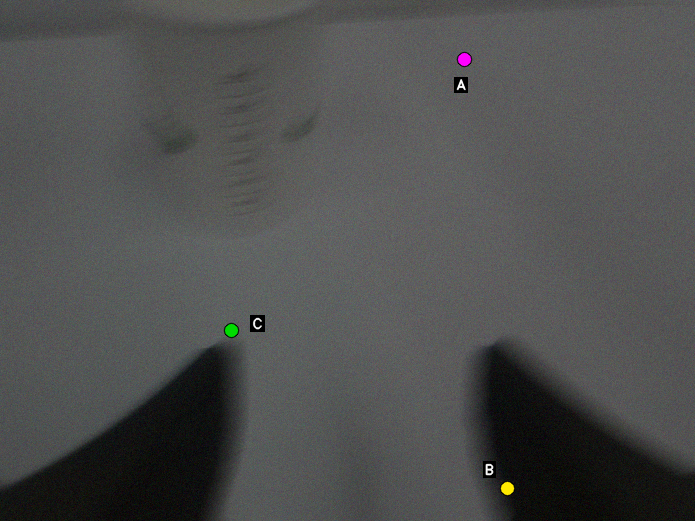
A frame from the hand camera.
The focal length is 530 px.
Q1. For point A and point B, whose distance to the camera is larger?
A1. Point A is farther.

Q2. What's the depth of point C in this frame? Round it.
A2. Approximately 23 cm.

